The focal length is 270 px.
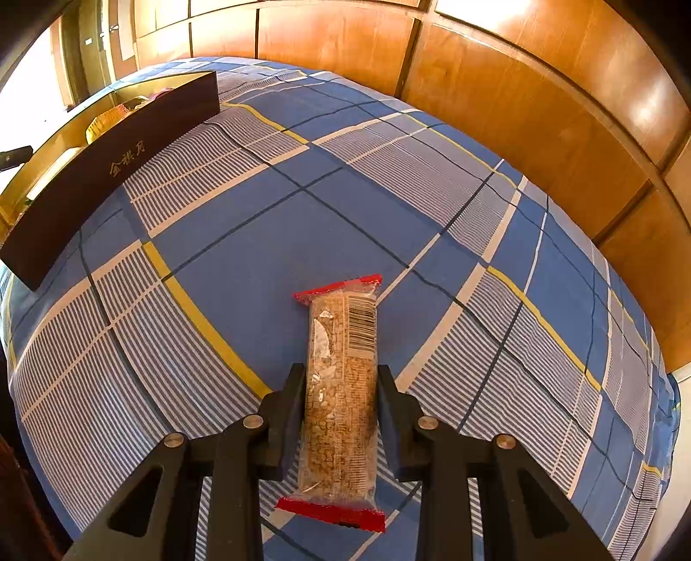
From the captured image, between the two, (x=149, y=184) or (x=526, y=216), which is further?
(x=526, y=216)

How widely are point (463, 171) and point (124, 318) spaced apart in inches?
12.04

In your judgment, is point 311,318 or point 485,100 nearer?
point 311,318

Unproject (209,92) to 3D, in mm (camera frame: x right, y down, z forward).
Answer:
(-137, -220, 188)

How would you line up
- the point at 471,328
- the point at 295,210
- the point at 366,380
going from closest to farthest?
the point at 366,380 < the point at 471,328 < the point at 295,210

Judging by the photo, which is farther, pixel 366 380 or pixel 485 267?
pixel 485 267

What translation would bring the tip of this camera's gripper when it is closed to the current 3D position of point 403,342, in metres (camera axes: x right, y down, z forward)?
(0.032, -0.015, 0.008)

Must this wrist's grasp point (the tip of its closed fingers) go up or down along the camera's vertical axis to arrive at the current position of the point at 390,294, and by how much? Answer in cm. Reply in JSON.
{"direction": "up", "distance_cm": 4.1}

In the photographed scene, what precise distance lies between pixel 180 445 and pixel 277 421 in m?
0.03

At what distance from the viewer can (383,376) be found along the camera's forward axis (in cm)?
10.4

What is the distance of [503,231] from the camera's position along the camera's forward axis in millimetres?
193

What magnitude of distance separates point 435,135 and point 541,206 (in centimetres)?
15.2

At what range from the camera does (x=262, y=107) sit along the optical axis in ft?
0.76

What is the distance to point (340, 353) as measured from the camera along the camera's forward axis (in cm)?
10.2

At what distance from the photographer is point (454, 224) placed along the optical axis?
18.5 centimetres

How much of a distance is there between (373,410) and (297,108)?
0.30 m

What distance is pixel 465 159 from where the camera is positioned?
23.8 centimetres

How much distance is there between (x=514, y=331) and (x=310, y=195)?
0.555 ft

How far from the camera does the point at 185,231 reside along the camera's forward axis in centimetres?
14.6

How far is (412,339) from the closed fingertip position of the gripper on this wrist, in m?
0.04

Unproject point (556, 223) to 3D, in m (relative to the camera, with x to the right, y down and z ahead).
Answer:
(0.252, -0.091, 0.223)

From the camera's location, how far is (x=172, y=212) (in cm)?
15.0

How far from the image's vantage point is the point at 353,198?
18.0 cm

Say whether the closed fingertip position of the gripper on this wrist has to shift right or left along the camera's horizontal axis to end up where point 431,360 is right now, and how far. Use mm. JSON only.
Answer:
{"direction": "right", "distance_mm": 48}

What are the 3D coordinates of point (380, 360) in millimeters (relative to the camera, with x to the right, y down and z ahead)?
(20, 29, 130)

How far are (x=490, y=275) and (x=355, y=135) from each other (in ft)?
0.59

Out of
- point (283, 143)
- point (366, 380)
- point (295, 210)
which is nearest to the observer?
point (366, 380)
